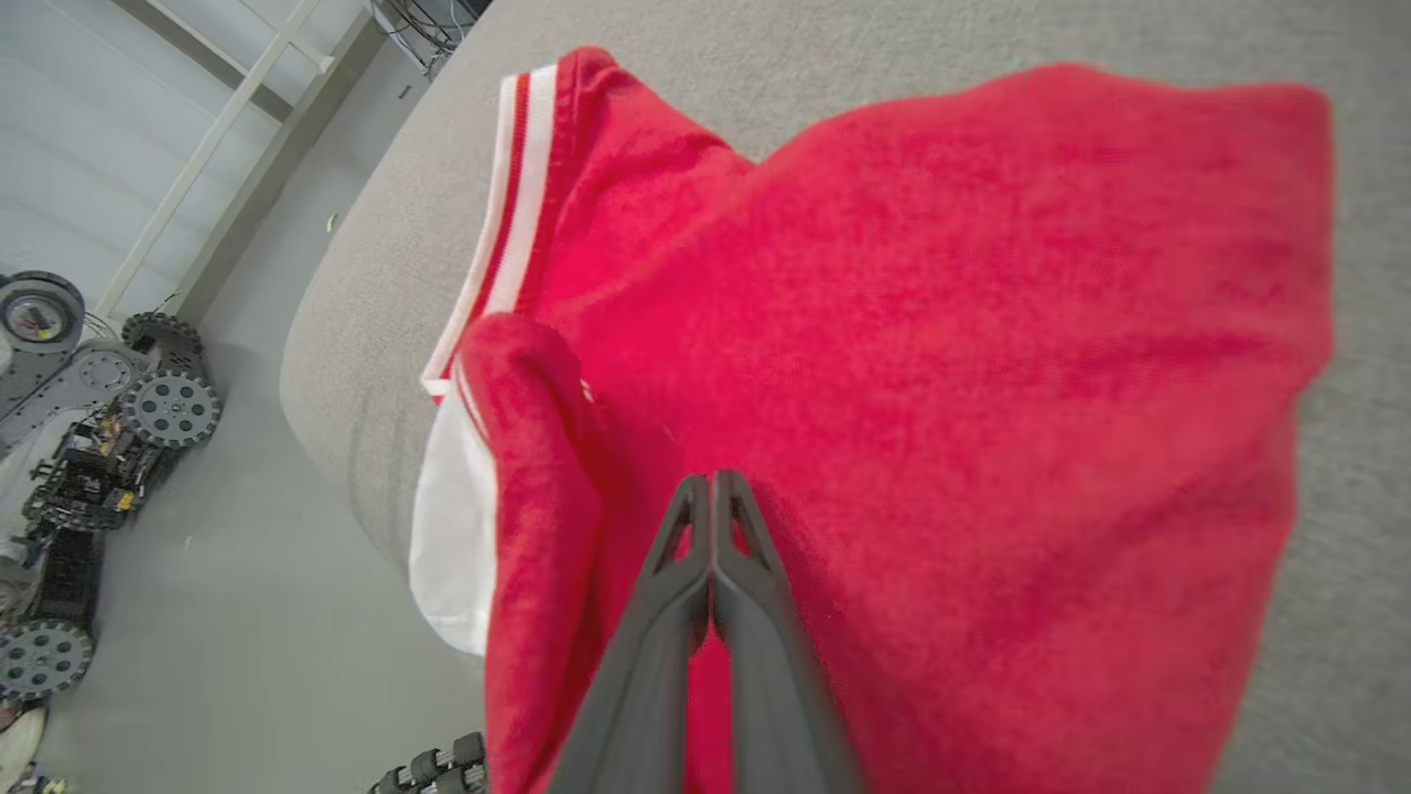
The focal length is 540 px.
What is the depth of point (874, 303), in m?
0.108
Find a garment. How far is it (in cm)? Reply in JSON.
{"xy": [937, 363], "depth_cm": 10.2}
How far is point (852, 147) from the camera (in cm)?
11.2
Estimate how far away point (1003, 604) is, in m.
0.092
